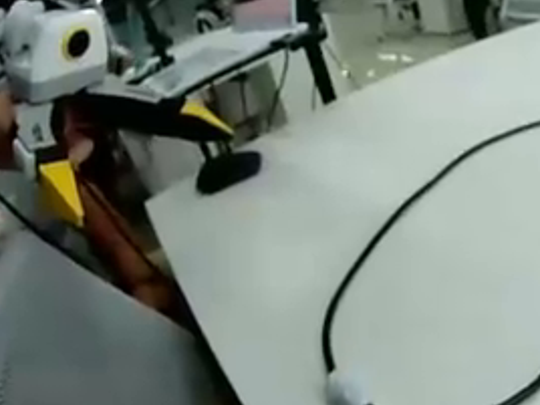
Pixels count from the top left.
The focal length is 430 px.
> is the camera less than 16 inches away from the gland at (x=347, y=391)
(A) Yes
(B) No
(A)
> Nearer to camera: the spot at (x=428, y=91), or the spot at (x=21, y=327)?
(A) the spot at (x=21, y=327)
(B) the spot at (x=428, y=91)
(A)
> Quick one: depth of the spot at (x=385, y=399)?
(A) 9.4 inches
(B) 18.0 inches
(A)
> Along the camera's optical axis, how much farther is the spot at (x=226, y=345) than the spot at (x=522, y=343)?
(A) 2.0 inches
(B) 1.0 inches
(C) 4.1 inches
(C)
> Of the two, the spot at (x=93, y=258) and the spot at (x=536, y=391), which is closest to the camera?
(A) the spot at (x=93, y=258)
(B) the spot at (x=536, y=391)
(B)
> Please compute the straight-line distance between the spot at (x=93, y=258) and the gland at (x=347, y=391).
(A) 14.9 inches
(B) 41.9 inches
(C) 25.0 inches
(C)
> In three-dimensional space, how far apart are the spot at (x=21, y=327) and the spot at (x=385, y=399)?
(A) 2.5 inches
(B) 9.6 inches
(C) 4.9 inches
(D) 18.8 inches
(B)
